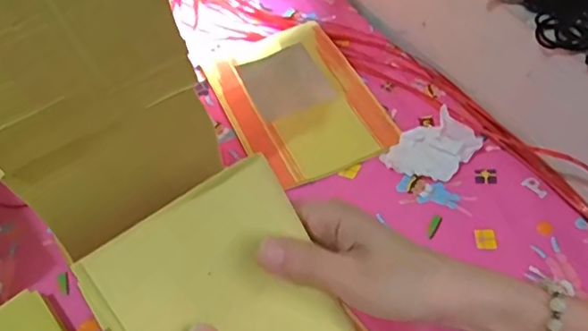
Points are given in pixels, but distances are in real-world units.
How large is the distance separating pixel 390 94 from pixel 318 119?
93mm

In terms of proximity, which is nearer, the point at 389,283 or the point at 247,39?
the point at 389,283

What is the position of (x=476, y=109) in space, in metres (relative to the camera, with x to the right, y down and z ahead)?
(0.201, -0.061, 0.609)

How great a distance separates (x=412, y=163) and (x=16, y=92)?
36.2 centimetres

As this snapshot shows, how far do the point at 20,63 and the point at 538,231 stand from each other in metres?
0.444

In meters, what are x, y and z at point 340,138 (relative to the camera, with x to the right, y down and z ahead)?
(0.050, -0.029, 0.593)

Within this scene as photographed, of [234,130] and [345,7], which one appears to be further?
[345,7]

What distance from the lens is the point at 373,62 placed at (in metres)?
0.671

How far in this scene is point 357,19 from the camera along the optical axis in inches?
29.00

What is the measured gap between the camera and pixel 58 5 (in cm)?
35.3

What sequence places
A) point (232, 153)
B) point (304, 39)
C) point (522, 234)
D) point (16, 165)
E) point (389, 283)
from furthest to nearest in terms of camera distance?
point (304, 39)
point (232, 153)
point (522, 234)
point (16, 165)
point (389, 283)

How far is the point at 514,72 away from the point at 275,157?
0.832 feet

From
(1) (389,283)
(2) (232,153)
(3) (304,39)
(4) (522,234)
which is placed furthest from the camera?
(3) (304,39)

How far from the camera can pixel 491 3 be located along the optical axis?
1.751 feet

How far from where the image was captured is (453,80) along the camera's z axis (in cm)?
63.3

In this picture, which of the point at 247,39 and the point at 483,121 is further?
the point at 247,39

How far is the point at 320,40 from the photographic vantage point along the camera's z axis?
0.695 meters

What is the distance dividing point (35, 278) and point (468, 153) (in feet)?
1.425

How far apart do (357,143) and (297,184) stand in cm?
8.1

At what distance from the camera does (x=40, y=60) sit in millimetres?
364

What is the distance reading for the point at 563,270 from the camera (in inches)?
18.85

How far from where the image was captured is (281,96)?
64.3cm

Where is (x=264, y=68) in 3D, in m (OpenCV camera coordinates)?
(-0.037, -0.119, 0.676)
